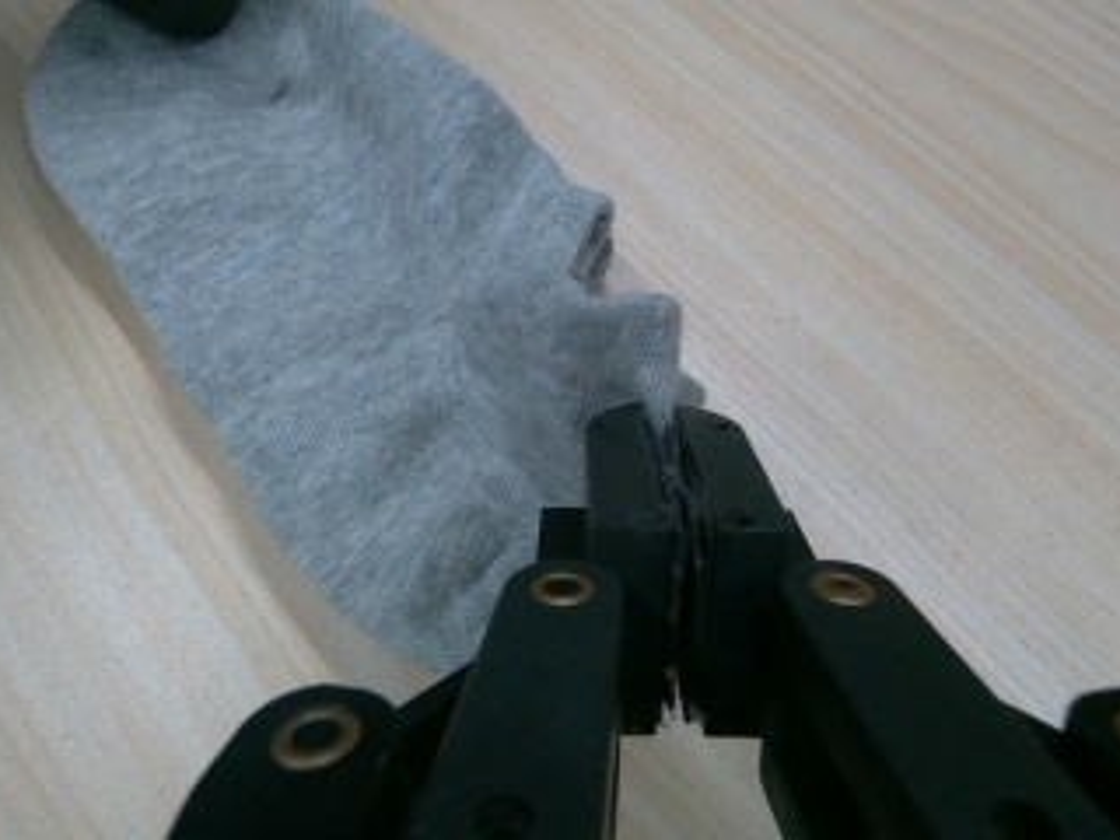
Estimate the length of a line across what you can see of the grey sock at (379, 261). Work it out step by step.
Actual size ≈ 7.7 cm
Edge pixels: (187, 387), (542, 155)
Apparent size = √((542 - 187)² + (387 - 155)²) = 424 px
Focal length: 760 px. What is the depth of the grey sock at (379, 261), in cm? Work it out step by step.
Depth = focal length × actual size / apparent size = 760 × 7.7 / 424 = 13.8 cm
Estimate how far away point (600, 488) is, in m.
0.081
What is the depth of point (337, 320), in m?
0.137
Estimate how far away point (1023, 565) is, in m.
0.139
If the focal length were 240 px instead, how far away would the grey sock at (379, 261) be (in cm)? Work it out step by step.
Depth = focal length × actual size / apparent size = 240 × 7.7 / 424 = 4.4 cm
